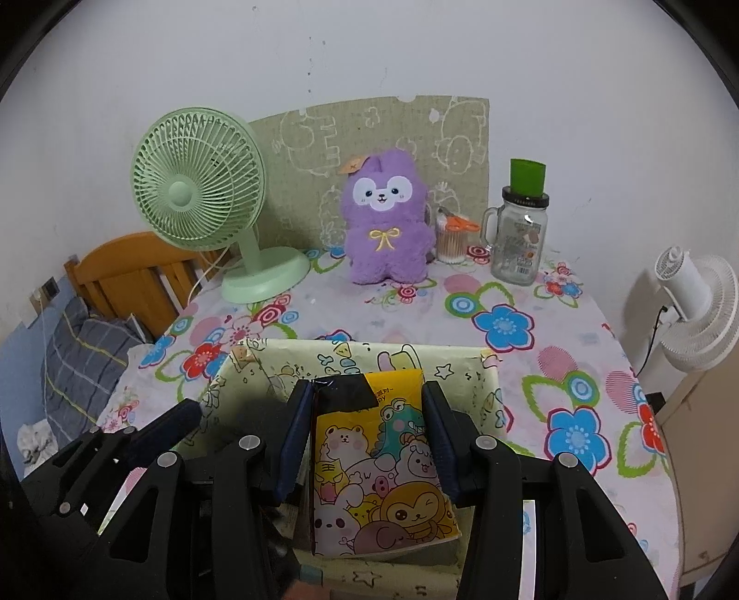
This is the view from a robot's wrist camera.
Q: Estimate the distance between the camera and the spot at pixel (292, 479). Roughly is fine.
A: 7cm
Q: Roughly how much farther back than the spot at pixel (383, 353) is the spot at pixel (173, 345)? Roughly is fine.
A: 18cm
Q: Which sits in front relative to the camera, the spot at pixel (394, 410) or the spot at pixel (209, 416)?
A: The spot at pixel (394, 410)
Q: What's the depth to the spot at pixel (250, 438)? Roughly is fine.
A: 8cm
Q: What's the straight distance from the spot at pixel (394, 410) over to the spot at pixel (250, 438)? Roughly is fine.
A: 5cm
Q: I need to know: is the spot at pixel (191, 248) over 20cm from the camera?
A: Yes
